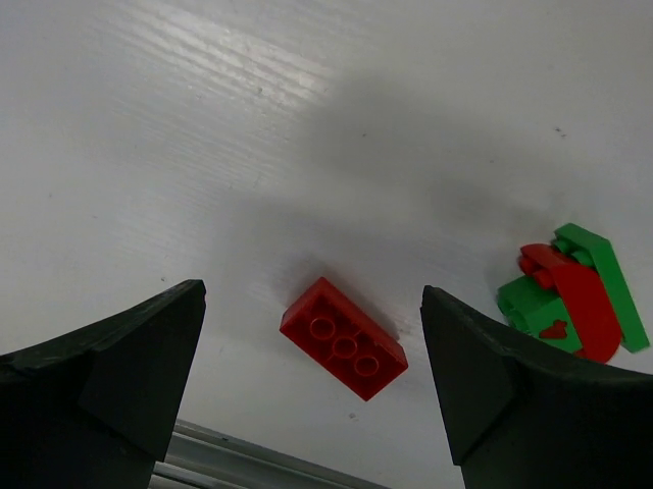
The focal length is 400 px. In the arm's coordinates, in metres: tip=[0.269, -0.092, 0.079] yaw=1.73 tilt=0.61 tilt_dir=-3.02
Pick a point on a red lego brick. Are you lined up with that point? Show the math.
Red lego brick: pixel (322, 323)
Where the gripper would land if lowered straight down: (312, 246)
Error right in the image ≈ 0.006 m
Error up in the image ≈ -0.037 m
Image right, in the arm's axes = (cos(yaw), sin(yaw)) = (cos(1.73), sin(1.73)) = (-0.159, 0.987)
Image up, in the arm's axes = (-sin(yaw), cos(yaw)) = (-0.987, -0.159)
Move = error right * image right + error up * image up = 0.006 * (-0.159, 0.987) + (-0.037) * (-0.987, -0.159) = (0.036, 0.012) m
Goal = tip + move = (0.269, -0.092) + (0.036, 0.012) = (0.305, -0.080) m
Distance to move = sqrt(0.036^2 + 0.012^2) = 0.038 m
Lined up (within 0.02 m)? 0.038 >= 0.02, so no
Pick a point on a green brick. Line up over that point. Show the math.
Green brick: pixel (593, 250)
Where the gripper would land if lowered straight down: (312, 246)
Error right in the image ≈ 0.127 m
Error up in the image ≈ 0.008 m
Image right, in the arm's axes = (cos(yaw), sin(yaw)) = (cos(1.73), sin(1.73)) = (-0.159, 0.987)
Image up, in the arm's axes = (-sin(yaw), cos(yaw)) = (-0.987, -0.159)
Move = error right * image right + error up * image up = 0.127 * (-0.159, 0.987) + 0.008 * (-0.987, -0.159) = (-0.028, 0.124) m
Goal = tip + move = (0.269, -0.092) + (-0.028, 0.124) = (0.241, 0.032) m
Distance to move = sqrt((-0.028)^2 + 0.124^2) = 0.127 m
Lined up already (within 0.02 m)? 0.127 >= 0.02, so no
